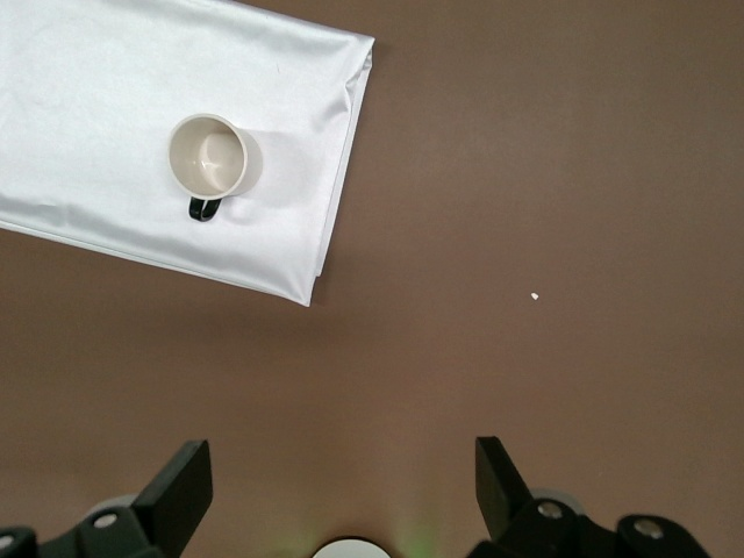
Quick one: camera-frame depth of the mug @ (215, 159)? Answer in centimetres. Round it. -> Approximately 59 cm.
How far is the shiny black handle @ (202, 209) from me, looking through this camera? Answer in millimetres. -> Approximately 550 mm.
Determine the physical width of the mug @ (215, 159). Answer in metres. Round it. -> Approximately 0.11 m.
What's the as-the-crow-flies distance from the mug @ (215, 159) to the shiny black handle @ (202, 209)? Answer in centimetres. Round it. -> Approximately 8 cm.
